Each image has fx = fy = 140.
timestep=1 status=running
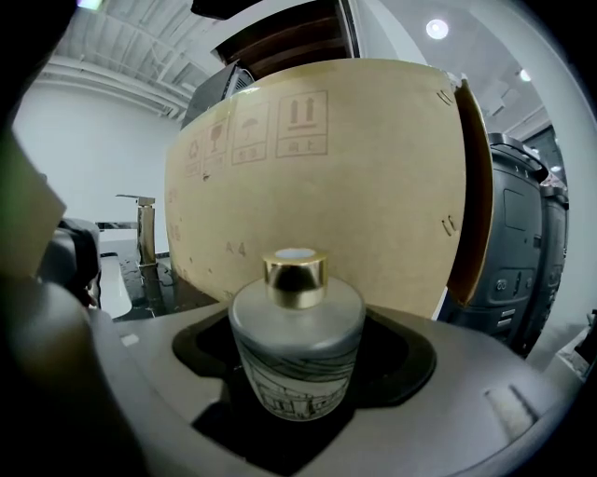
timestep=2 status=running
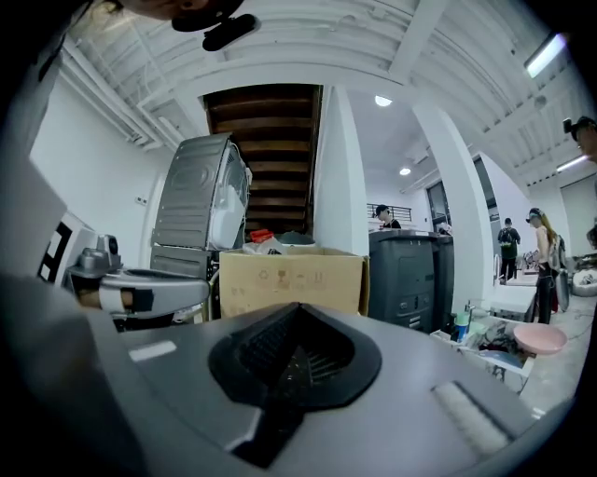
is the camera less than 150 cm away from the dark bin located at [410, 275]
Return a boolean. True
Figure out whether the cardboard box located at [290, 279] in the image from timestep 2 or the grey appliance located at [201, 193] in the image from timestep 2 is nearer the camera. The cardboard box
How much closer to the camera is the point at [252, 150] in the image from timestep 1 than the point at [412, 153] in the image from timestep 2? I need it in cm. 367.4 cm
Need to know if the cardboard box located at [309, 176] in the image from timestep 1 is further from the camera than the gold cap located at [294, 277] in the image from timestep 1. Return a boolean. True
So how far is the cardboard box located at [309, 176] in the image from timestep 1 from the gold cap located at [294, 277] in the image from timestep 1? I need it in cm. About 8.8 cm
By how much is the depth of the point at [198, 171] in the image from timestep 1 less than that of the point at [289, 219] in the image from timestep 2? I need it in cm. 221.9 cm
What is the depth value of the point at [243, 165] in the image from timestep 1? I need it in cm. About 13.9 cm
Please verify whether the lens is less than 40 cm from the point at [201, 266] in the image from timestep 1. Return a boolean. True
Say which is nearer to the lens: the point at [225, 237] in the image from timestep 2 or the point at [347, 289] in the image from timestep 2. The point at [347, 289] in the image from timestep 2
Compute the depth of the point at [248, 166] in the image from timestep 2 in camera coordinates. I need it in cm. About 121.8 cm
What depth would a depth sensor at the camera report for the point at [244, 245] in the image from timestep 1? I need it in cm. About 16.1 cm
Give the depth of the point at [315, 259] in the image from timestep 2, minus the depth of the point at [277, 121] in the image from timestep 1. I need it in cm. 33.5 cm
